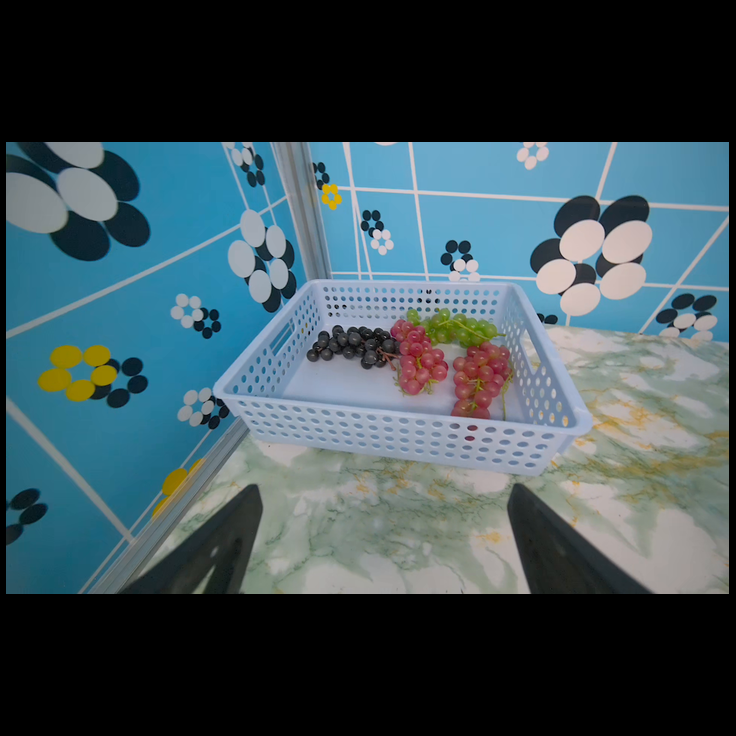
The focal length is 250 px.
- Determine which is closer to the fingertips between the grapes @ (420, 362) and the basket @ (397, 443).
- Closer one's the basket.
